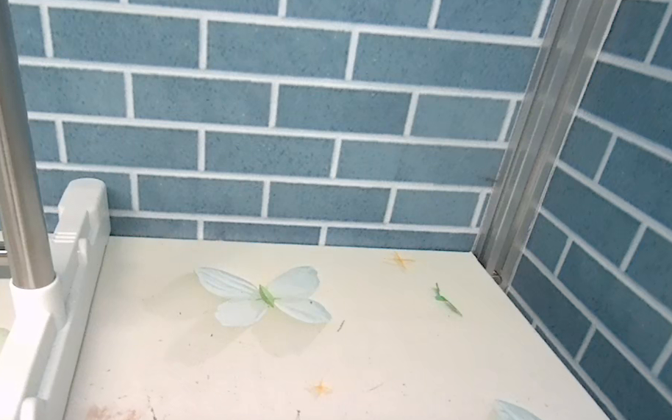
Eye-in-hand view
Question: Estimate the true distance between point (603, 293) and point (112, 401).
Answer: roughly 15.6 inches

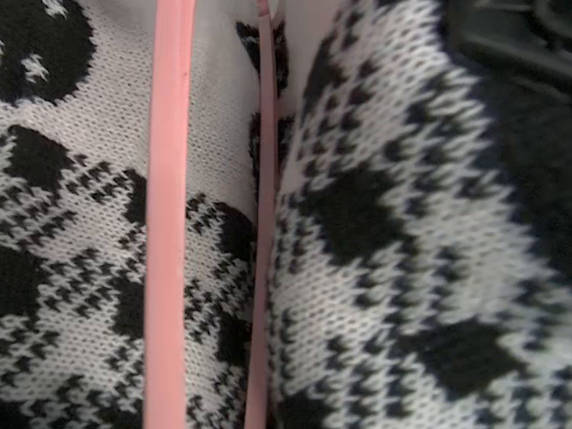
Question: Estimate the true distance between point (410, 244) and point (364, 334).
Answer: roughly 0.8 inches

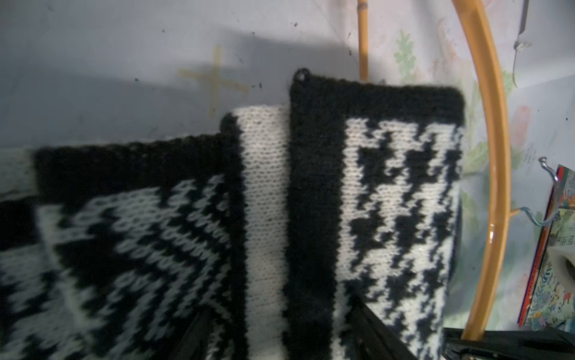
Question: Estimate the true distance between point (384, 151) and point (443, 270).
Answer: roughly 2.5 inches

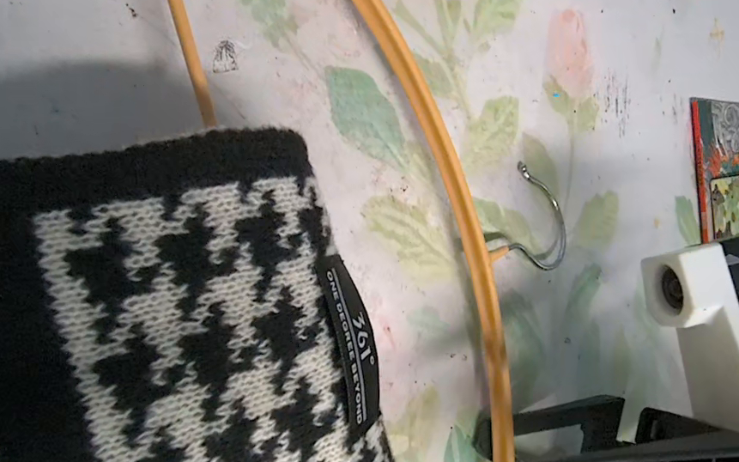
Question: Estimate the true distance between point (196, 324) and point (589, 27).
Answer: roughly 12.1 inches

